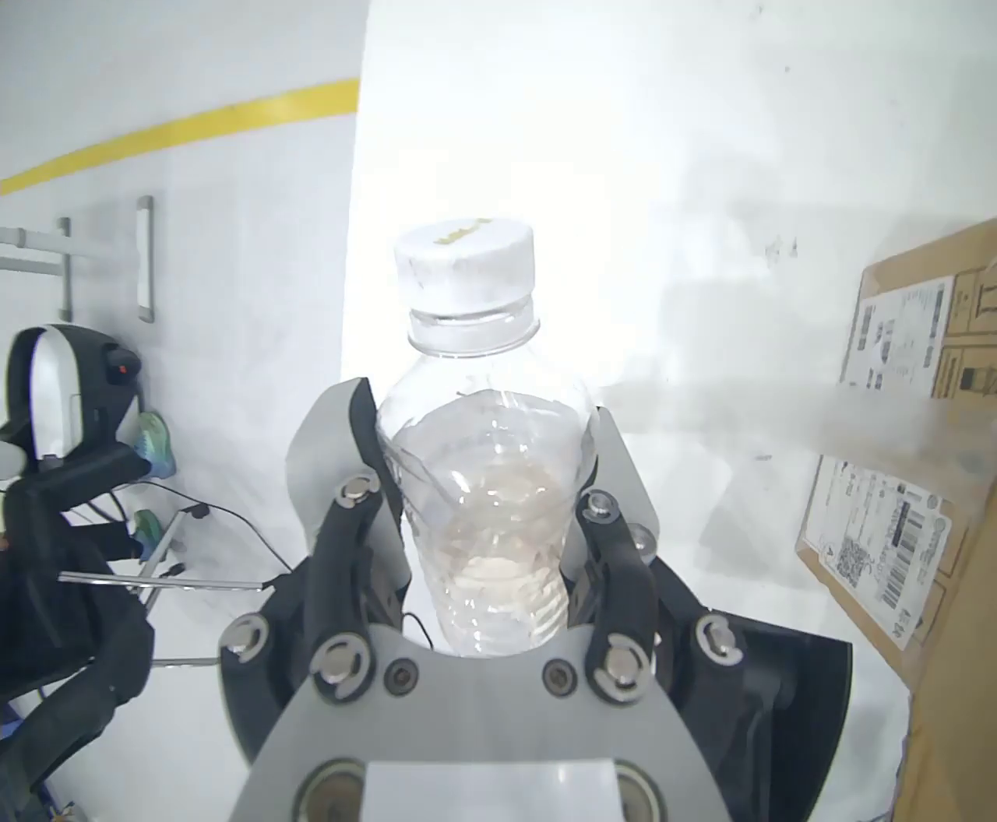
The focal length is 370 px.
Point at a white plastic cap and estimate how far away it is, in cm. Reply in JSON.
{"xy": [455, 266], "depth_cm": 8.4}
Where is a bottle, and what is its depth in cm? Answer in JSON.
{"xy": [486, 432], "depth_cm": 9.5}
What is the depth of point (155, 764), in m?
1.960
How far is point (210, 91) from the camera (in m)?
1.203
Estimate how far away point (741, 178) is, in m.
0.279
